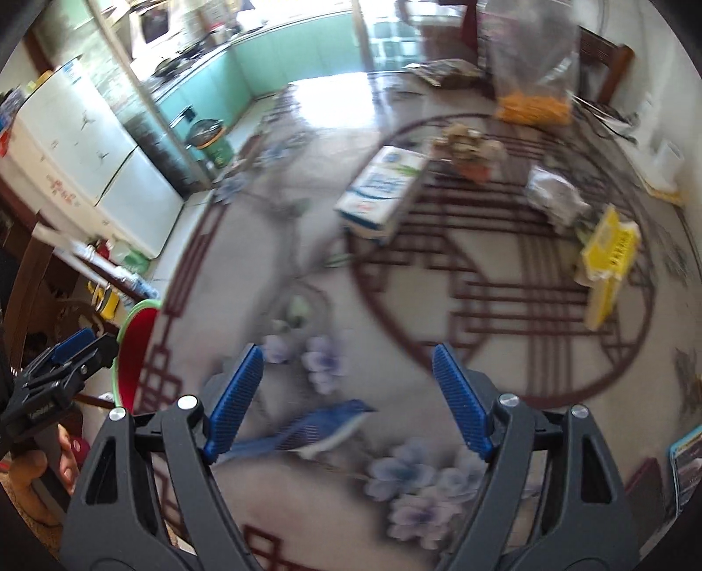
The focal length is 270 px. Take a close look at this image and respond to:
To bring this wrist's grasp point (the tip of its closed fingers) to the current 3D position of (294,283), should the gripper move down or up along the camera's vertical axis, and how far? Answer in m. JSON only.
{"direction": "up", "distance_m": 0.028}

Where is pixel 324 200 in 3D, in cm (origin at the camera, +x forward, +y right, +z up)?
(31.8, -3.1, 9.0)

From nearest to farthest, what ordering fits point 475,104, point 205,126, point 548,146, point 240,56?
point 548,146 < point 475,104 < point 205,126 < point 240,56

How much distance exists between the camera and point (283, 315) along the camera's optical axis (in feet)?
0.848

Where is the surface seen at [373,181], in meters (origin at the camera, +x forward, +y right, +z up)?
(0.265, 0.024, 0.096)

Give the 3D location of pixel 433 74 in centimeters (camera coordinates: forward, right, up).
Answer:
(39.6, 16.2, 38.8)

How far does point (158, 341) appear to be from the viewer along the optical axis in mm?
277

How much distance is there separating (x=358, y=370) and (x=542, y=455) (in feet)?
0.617

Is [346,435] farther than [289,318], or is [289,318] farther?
[289,318]

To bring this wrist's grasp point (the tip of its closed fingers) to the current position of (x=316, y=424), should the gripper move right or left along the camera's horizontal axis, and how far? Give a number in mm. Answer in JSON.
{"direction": "left", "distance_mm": 29}

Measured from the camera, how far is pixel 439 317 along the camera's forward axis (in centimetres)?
22.6

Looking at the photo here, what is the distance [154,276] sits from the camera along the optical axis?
1.405 m

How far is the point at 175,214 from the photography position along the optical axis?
1.592m

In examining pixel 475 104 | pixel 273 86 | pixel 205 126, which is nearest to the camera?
pixel 475 104

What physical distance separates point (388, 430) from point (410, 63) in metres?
1.197

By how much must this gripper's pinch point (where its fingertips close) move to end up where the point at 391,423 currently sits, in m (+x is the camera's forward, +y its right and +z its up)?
(0.065, 0.033, -0.084)

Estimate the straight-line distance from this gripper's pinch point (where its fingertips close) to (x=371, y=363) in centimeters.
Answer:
10.0

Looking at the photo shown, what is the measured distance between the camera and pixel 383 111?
0.396m

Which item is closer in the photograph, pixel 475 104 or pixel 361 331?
pixel 361 331

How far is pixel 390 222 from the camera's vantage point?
9.91 inches

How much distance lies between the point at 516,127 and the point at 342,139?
0.287m

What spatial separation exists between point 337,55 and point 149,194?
6.377 ft

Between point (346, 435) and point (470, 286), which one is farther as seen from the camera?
point (470, 286)

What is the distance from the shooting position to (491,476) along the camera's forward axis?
0.144 ft

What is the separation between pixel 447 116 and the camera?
36.2 centimetres

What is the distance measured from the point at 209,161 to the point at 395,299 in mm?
2006

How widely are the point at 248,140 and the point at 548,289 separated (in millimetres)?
521
